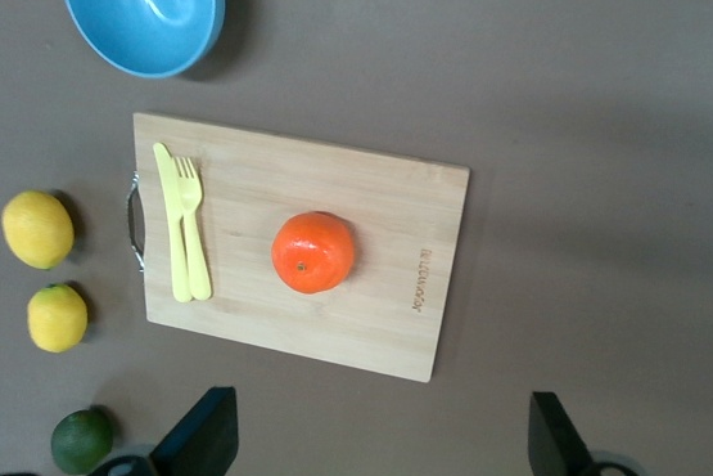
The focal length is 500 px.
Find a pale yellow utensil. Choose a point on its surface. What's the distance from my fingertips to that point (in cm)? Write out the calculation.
Where the fingertips would meet: pixel (383, 419), depth ≈ 16.4 cm
Pale yellow utensil: pixel (189, 185), depth ≈ 49.1 cm
Forward = object depth - fingertip depth = 49.1 - 16.4 = 32.7 cm
Right of the fingertips ≈ -21.3 cm
Down from the fingertips ≈ -10.6 cm
Distance = √(forward² + right² + down²) = √(32.7² + (-21.3)² + (-10.6)²) = 40.4 cm
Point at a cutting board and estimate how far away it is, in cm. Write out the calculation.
Position in the image: (378, 322)
Edge pixels: (145, 220), (450, 275)
Apparent size = √((450 - 145)² + (275 - 220)²) = 310 px
Physical size ≈ 32.3 cm
Depth = focal length × physical size / apparent size = 500 × 32.3 / 310 = 52.1 cm
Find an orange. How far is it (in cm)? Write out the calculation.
Position in the image: (312, 250)
Edge pixels: (271, 252), (353, 252)
Apparent size = 353 - 271 = 82 px
Physical size ≈ 7.4 cm
Depth = focal length × physical size / apparent size = 500 × 7.4 / 82 = 45.1 cm
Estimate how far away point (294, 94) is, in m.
0.464
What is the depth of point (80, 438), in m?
0.597
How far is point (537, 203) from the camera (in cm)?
46.8
